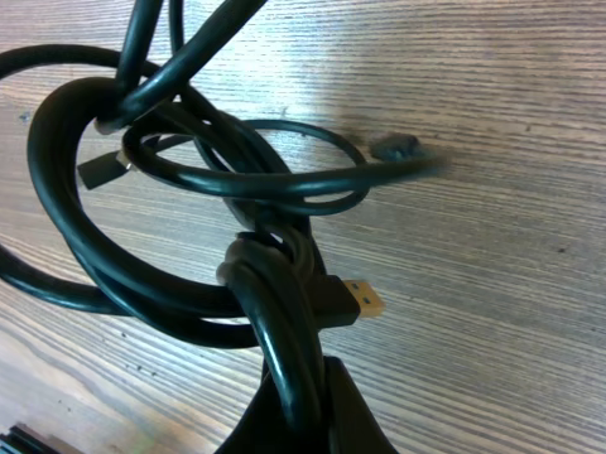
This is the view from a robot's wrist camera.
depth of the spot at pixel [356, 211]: 0.22 m
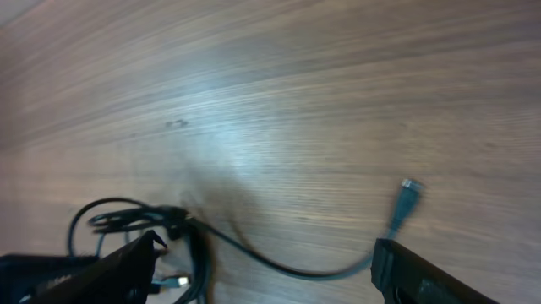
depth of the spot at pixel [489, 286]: 0.21 m
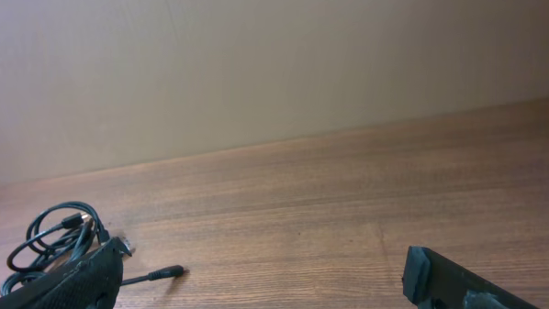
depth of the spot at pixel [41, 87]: 0.62 m
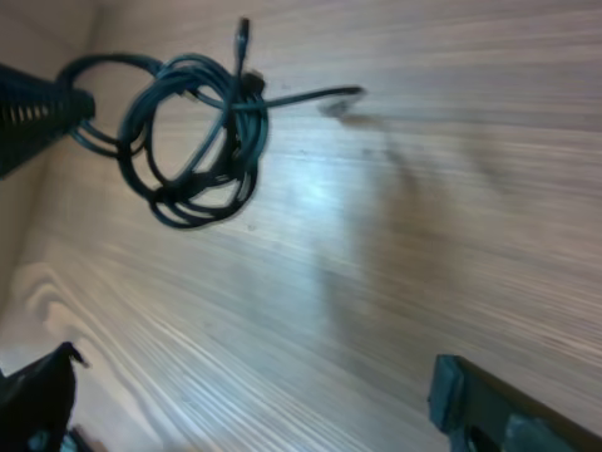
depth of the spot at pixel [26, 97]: 0.23 m
